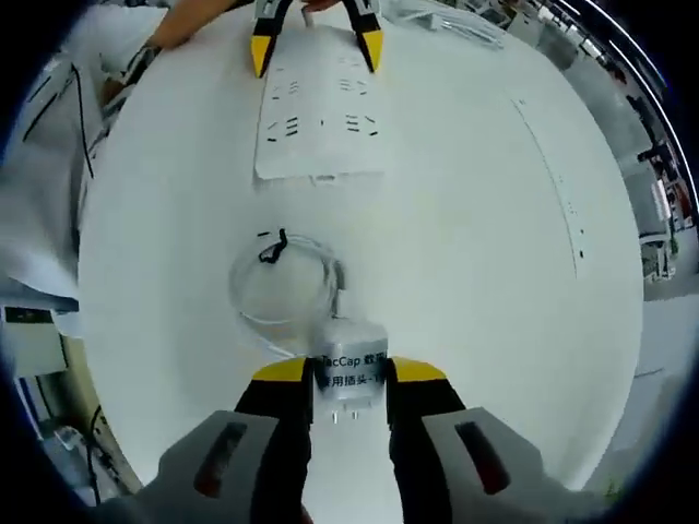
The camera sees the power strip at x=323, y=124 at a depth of 13.1 centimetres.
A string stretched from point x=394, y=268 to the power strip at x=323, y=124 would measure 10.7 centimetres.
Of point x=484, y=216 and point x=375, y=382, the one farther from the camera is point x=484, y=216.
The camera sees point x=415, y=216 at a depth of 16.0 centimetres.
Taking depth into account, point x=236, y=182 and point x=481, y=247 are 19.6 centimetres apart.
